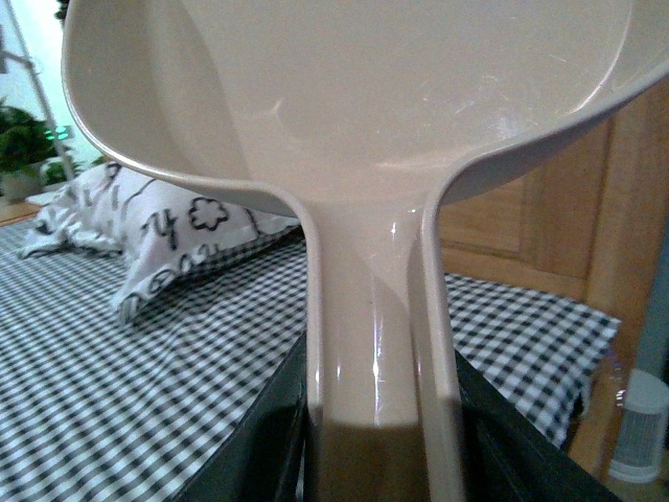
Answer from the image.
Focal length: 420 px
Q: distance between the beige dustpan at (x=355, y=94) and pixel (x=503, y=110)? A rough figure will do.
0.06 m
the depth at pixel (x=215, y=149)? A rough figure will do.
0.19 m
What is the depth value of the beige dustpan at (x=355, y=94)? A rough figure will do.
0.18 m
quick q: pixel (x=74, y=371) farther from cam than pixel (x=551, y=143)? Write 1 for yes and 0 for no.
1
